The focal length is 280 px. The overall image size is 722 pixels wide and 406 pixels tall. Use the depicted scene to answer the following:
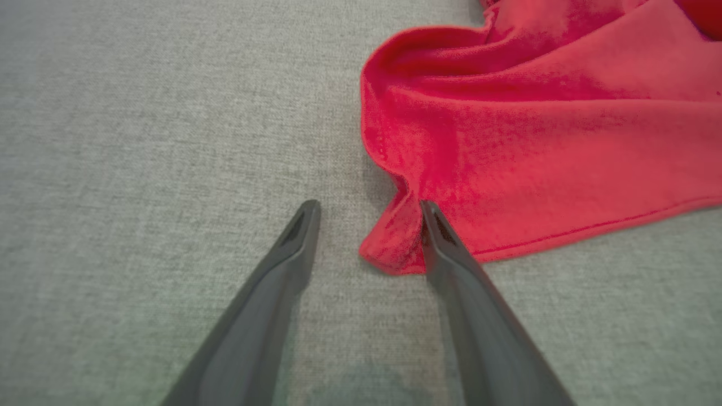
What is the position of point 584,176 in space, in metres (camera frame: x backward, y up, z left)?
(-0.107, 0.006, -0.087)

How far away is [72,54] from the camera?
0.399ft

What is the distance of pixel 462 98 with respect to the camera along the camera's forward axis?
0.117 m

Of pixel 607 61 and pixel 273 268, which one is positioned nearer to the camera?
pixel 273 268

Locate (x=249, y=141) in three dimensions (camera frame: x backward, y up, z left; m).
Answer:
(-0.105, 0.019, 0.044)

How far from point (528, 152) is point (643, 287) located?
0.206 ft

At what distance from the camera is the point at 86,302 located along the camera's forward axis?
0.241 ft

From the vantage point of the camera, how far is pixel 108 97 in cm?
10.9

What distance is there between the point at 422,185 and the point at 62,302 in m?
0.117

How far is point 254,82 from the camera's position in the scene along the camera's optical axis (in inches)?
4.78

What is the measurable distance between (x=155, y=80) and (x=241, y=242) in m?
0.088

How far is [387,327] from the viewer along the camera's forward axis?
0.264ft

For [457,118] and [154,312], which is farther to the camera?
[457,118]

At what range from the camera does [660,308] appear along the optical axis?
0.091 m

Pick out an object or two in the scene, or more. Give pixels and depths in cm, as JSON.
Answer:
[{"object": "garment", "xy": [507, 153], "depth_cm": 10.7}]

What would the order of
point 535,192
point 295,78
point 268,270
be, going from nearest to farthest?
point 268,270, point 535,192, point 295,78

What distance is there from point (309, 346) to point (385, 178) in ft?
0.200

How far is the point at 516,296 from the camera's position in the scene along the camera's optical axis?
0.289 feet
